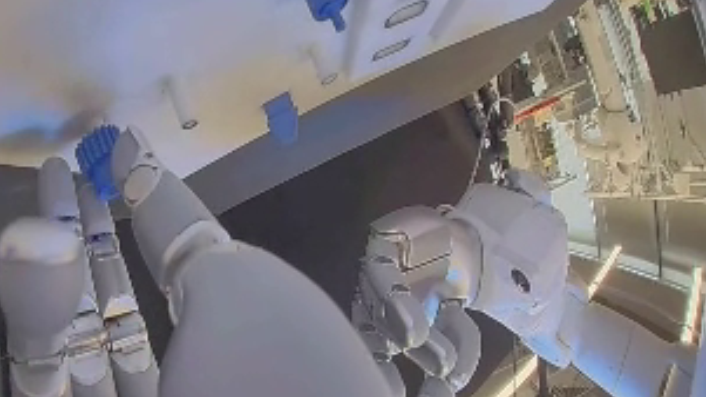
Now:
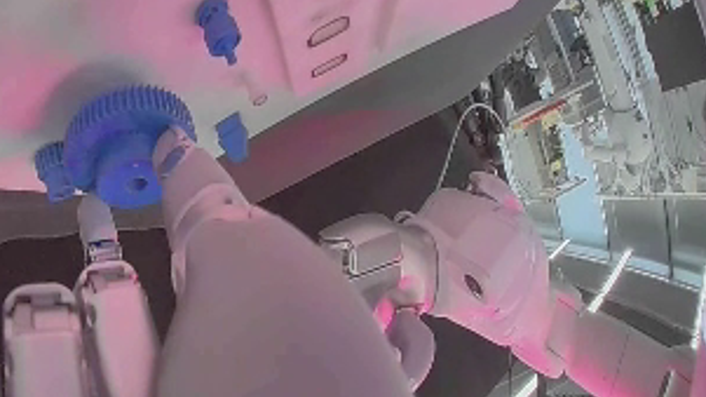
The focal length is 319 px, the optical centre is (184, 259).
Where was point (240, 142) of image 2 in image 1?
[291, 123]
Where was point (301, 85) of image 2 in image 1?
[360, 67]
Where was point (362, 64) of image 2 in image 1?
[414, 51]
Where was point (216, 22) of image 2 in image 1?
out of view
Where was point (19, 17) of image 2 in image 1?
out of view
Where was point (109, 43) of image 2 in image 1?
out of view
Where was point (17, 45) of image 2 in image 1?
out of view
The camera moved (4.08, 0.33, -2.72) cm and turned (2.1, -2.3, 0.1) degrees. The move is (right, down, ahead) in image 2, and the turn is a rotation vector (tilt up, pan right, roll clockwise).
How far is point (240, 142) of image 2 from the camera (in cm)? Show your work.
Match in image 1: (291, 123)
Lens distortion: too large to triangulate
Depth by eye ~ 24.0 cm
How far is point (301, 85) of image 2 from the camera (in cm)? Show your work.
Match in image 1: (360, 67)
Lens distortion: too large to triangulate
Depth by eye ~ 21.0 cm
